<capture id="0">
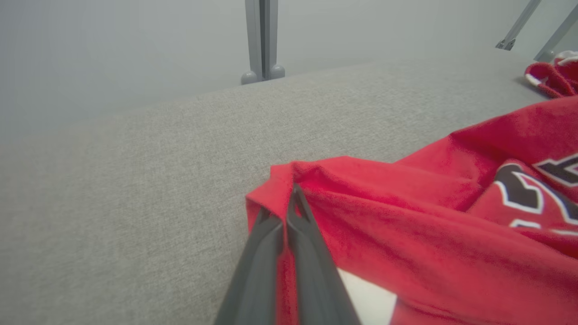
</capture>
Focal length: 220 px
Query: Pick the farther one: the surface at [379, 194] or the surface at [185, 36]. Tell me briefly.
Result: The surface at [185, 36] is the farther one.
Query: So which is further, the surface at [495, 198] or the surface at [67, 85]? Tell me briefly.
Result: The surface at [67, 85] is the more distant one.
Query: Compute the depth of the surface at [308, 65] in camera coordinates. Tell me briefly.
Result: Maybe 57.2 cm.
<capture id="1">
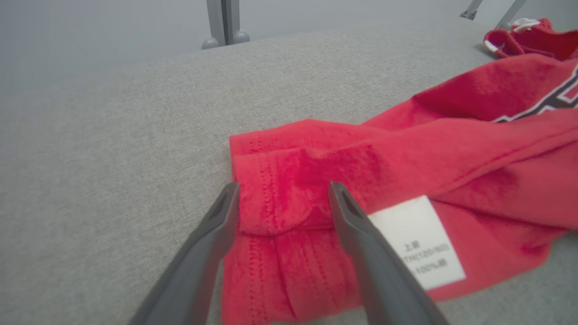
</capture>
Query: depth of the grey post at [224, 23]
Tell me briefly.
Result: The depth is 46.7 cm.
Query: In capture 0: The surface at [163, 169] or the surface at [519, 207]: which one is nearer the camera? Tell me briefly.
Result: The surface at [519, 207], it seems.
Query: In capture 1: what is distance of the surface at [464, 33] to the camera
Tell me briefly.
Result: Close to 32.9 cm.
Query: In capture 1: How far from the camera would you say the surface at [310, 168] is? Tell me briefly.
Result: Depth: 11.4 cm.
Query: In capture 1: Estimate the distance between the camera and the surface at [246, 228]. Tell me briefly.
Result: Close to 10.4 cm.
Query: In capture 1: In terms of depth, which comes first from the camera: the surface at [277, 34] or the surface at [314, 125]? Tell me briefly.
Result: Going with the surface at [314, 125].
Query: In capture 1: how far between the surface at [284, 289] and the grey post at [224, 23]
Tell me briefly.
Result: It's about 54.5 cm.
